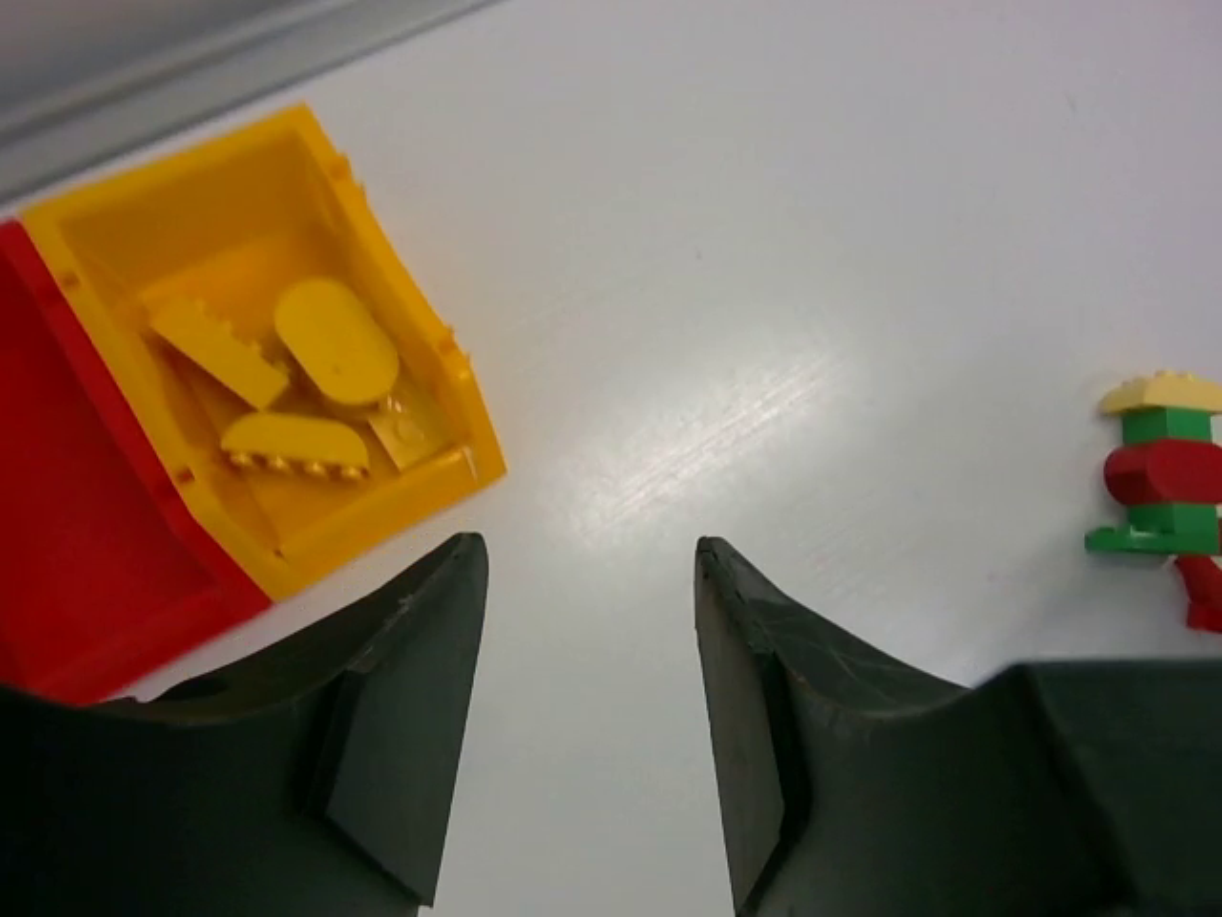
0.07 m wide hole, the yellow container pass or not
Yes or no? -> no
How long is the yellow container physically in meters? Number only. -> 0.180
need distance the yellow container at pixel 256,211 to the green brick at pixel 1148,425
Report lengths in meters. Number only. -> 0.510
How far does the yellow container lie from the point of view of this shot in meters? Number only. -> 0.351
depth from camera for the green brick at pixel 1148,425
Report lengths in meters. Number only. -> 0.445
